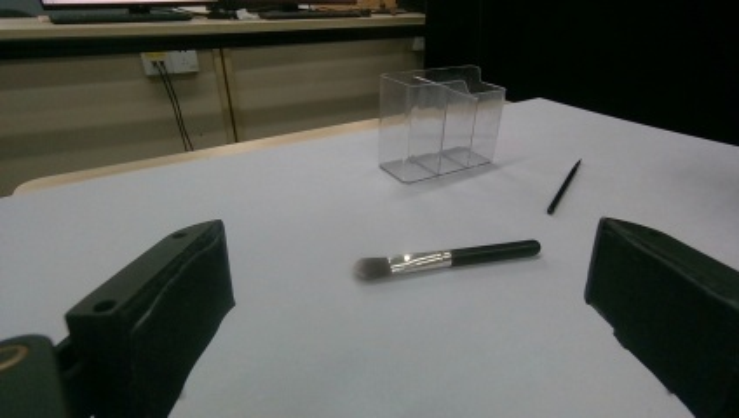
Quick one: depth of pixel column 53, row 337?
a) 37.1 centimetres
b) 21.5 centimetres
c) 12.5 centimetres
b
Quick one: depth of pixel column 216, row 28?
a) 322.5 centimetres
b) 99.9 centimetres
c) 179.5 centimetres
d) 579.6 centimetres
b
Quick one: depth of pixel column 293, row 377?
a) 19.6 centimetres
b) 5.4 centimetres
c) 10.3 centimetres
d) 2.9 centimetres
a
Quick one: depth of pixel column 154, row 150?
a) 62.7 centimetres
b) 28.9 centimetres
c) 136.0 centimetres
c
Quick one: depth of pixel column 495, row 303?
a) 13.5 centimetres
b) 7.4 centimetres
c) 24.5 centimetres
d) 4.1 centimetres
c
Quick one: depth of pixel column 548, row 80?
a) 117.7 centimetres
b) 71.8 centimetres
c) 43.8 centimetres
a
